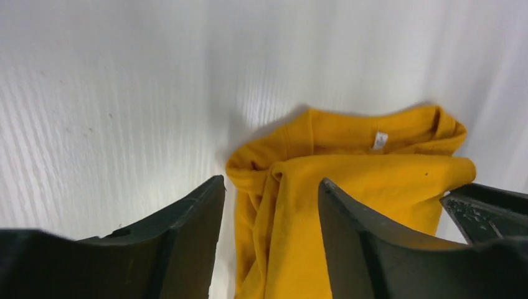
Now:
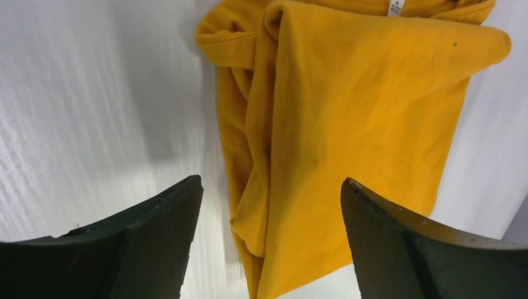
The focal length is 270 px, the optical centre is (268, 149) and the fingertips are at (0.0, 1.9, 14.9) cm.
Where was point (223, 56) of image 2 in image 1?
[243, 186]
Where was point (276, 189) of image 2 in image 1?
[270, 282]
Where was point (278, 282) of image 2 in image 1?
out of view
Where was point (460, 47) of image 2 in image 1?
[430, 175]
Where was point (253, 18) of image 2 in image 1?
[266, 158]
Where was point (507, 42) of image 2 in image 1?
[472, 169]
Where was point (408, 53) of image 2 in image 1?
[385, 184]
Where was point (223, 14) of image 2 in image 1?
[246, 153]
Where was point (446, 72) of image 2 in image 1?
[417, 194]
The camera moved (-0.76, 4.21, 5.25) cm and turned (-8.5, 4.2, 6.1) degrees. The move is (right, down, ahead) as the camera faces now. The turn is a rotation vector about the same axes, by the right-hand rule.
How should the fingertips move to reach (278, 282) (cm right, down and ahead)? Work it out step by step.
Same point in image 1: out of view, so can't triangulate
Depth ≈ 20.5 cm
Right of the camera = (x - centre x) * depth / focal length = (278 - 268) * 20.5 / 270 = 0.8 cm
Down from the camera = (y - centre y) * depth / focal length = (282 - 149) * 20.5 / 270 = 10.1 cm
Offset = (right, down, depth) - fingertips = (0.8, 10.1, 20.5) - (0.0, 1.9, 14.9) = (0.8, 8.2, 5.6) cm
Between the fingers? no
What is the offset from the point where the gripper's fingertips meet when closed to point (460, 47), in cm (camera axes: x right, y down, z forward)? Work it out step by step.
Same point in image 1: (430, 175)
Lens distortion: small
Without the rotation = (430, 175) rotated by (8.5, -4.2, -6.1) degrees = (404, 119)
Shift in y = 119 - 47 = 72 px
Pixels from centre = 119 - 149 = -30 px
Depth = (focal length * move down - pixels from centre * move ahead) / shift = (270 * 4.21 - (-30) * 5.25) / 72 = (1136.7 - (-157.5)) / 72 = 1294.2 / 72 = 18.0 cm
Right of the camera ≈ 13.0 cm
Down from the camera ≈ -7.0 cm
Offset = (right, down, depth) - fingertips = (13.0, -7.0, 18.0) - (0.0, 1.9, 14.9) = (13.0, -8.9, 3.1) cm
Between the fingers? no
